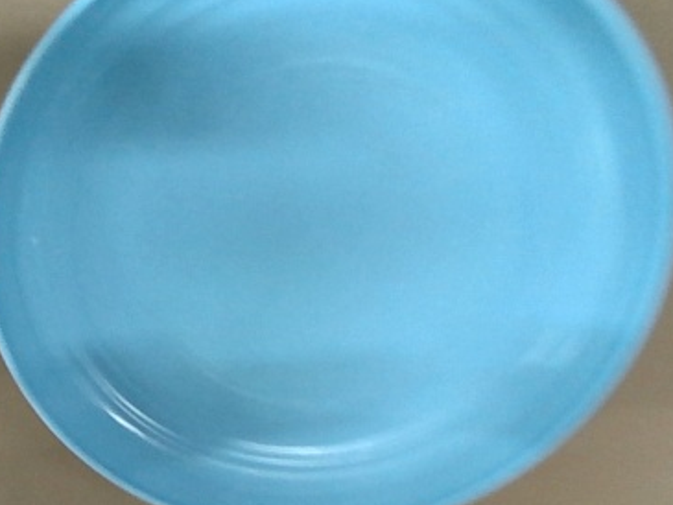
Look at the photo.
<question>Quick one: depth of the point at (207, 293)? Give it in cm. Digits only.</question>
<answer>22.5</answer>
<question>Can you tell how far the point at (602, 135) is from the camera? Give it in cm. Digits only.</question>
<answer>21.5</answer>
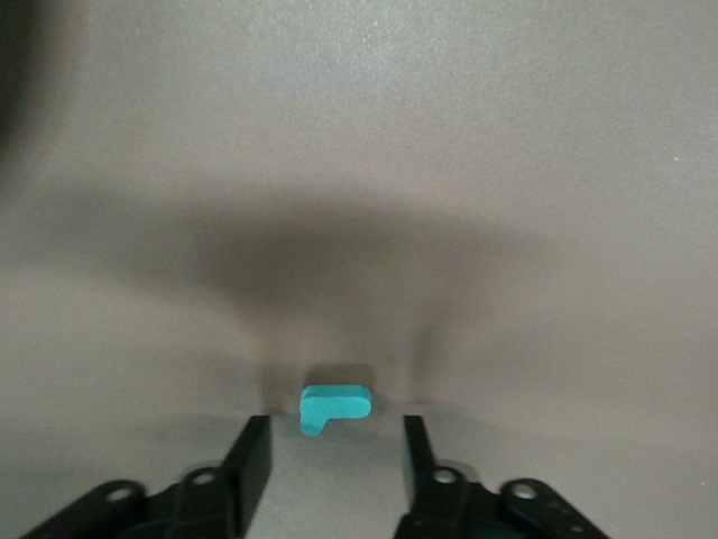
<question>Quick one: depth of the point at (540, 389)? Give it in cm. Digits only.</question>
<answer>16.3</answer>
<question>Can you tell how far the point at (399, 82) is from the camera? Give it in cm. Digits only.</question>
<answer>12.7</answer>
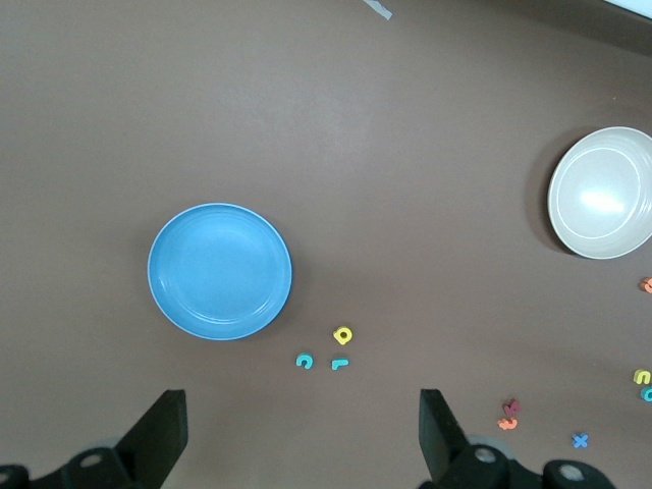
<question>Quick one: depth of the point at (310, 441)? Give it in cm. Digits only.</question>
<answer>64.3</answer>
<question>Can you tell how far the point at (557, 130) is from the camera? Give it in cm. Digits only.</question>
<answer>58.3</answer>
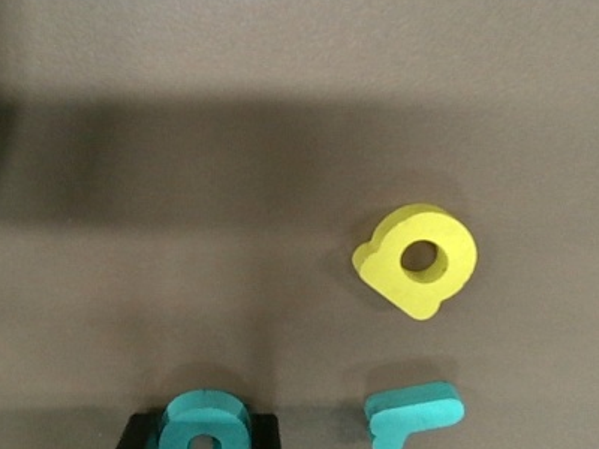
<question>Quick one: depth of the point at (117, 425)? Give it in cm. Digits only.</question>
<answer>15.5</answer>
<question>Can you tell how far the point at (331, 383) is from the camera? Give it in cm. Digits only.</question>
<answer>15.8</answer>
